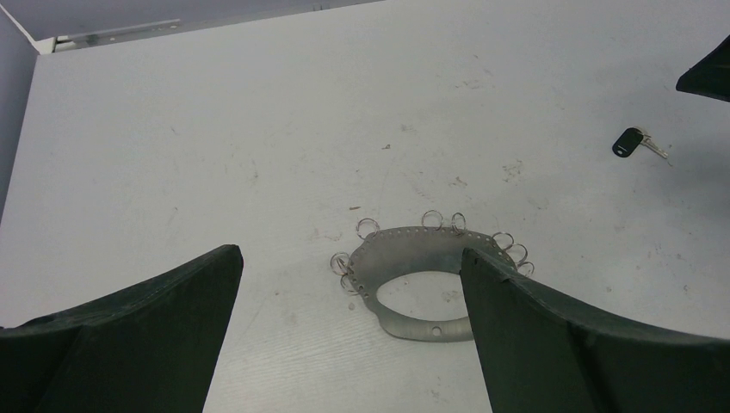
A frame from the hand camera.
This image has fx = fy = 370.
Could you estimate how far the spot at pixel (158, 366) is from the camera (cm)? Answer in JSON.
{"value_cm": 9.1}
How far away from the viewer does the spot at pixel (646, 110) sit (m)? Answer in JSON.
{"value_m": 0.480}
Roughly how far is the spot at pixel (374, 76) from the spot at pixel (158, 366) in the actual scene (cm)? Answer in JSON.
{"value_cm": 48.4}
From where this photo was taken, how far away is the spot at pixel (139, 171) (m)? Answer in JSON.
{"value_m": 0.445}
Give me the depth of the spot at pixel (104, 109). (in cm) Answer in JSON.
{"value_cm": 49.1}
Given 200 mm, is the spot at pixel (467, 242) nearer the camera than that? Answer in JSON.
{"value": false}
